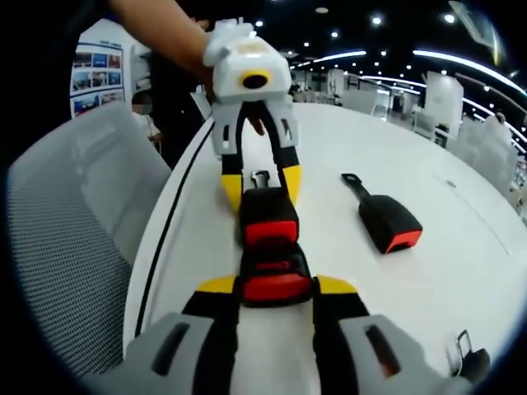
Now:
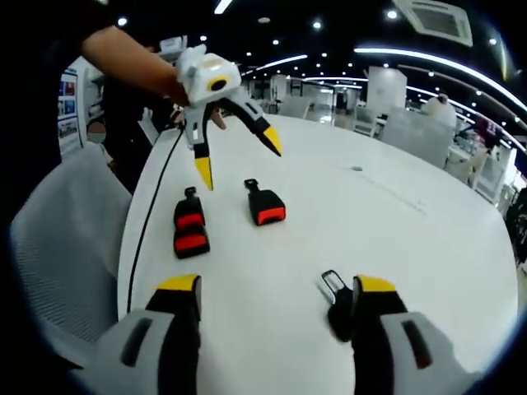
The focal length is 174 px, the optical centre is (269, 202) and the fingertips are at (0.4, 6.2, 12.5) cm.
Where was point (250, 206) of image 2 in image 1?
[362, 216]
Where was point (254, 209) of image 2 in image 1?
[384, 227]
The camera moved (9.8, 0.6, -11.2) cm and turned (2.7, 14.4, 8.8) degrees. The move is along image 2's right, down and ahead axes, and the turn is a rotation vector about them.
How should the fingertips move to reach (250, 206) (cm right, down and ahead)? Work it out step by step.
Match in image 1: (362, 216)
Lens distortion: too large to triangulate
Depth by eye ≈ 28.3 cm
Right of the camera = (x − centre x) × depth / focal length = (250 − 269) × 28.3 / 174 = -3.1 cm
Down from the camera = (y − centre y) × depth / focal length = (206 − 202) × 28.3 / 174 = 0.7 cm
Offset = (right, down, depth) − fingertips = (-3.1, 0.7, 28.3) − (0.4, 6.2, 12.5) = (-3.5, -5.5, 15.8) cm
Is that point where the fingertips would close? no
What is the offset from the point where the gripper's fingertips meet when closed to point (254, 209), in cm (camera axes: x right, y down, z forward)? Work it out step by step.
Match in image 1: (384, 227)
Lens distortion: too large to triangulate
Depth by eye ≈ 26.5 cm
Right of the camera = (x − centre x) × depth / focal length = (254 − 269) × 26.5 / 174 = -2.3 cm
Down from the camera = (y − centre y) × depth / focal length = (209 − 202) × 26.5 / 174 = 1.1 cm
Offset = (right, down, depth) − fingertips = (-2.3, 1.1, 26.5) − (0.4, 6.2, 12.5) = (-2.7, -5.1, 14.0) cm
Is that point where the fingertips would close? no
